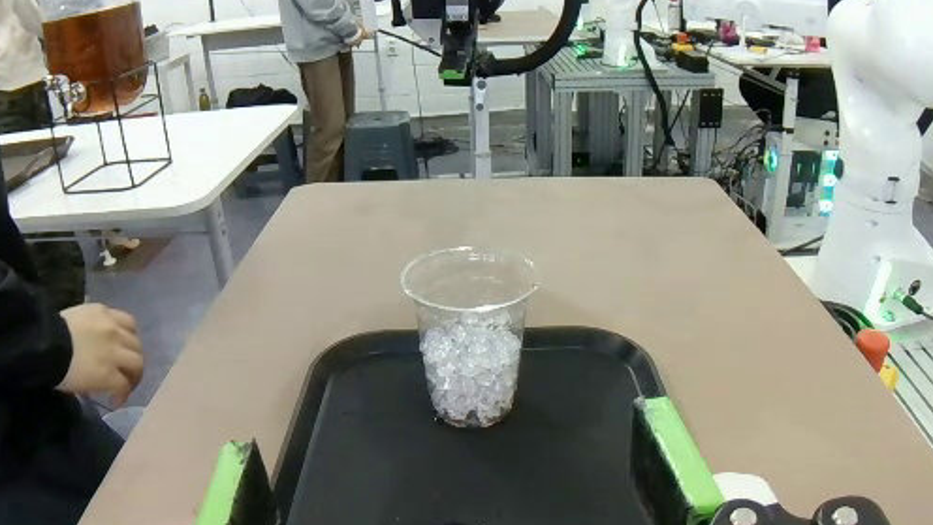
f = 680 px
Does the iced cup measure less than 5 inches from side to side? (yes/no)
yes
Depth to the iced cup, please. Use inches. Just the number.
18.4
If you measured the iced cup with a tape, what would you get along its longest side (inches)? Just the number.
4.8
